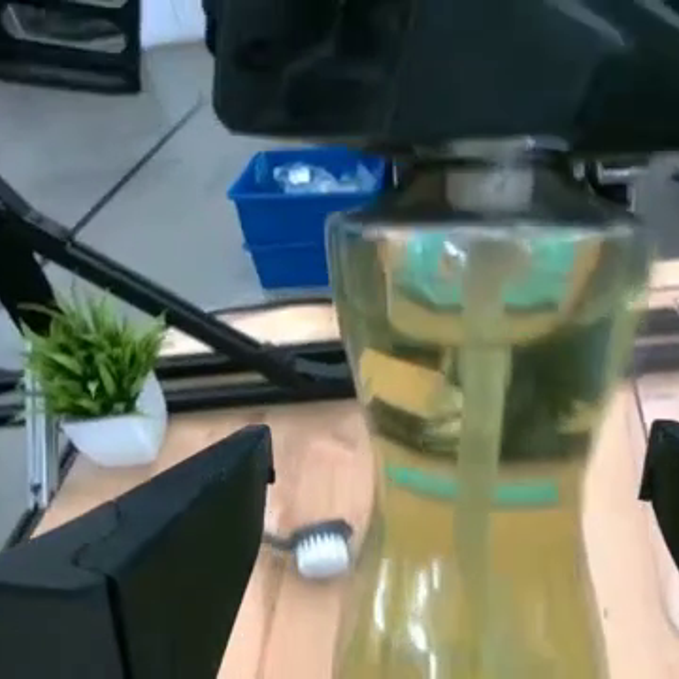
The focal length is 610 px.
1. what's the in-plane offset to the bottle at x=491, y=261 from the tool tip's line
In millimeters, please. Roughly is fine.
3 mm right, 36 mm up
